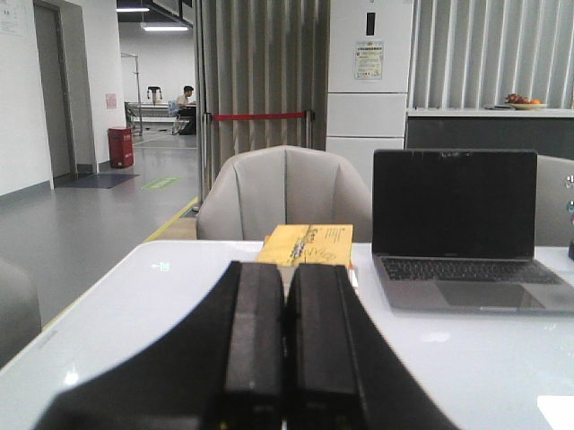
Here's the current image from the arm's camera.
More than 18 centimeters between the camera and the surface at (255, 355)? no
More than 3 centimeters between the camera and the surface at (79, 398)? yes
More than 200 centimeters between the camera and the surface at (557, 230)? no
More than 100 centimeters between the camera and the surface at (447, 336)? no
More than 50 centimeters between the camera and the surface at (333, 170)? yes
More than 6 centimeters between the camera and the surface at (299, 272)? yes
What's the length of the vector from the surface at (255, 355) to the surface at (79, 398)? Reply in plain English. approx 2.9 centimeters
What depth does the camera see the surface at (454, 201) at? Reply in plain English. Depth: 83.5 centimeters.
